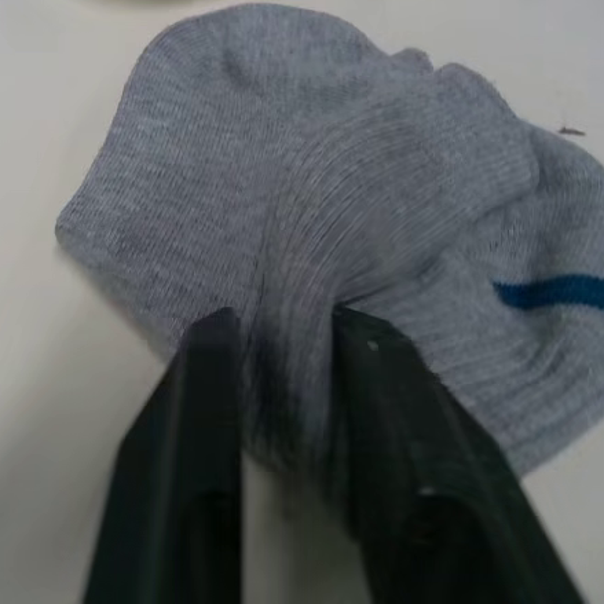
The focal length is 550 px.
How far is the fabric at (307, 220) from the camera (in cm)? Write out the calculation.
Actual size ≈ 11.4 cm
Opposite edges: (125, 89), (591, 425)
Size in the image = √((591 − 125)² + (425 − 89)²) = 575 px
Distance = focal length × actual size / size in the image = 550 × 11.4 / 575 = 10.9 cm
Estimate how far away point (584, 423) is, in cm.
8.5
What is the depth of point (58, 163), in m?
0.124
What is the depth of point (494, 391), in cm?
8.7
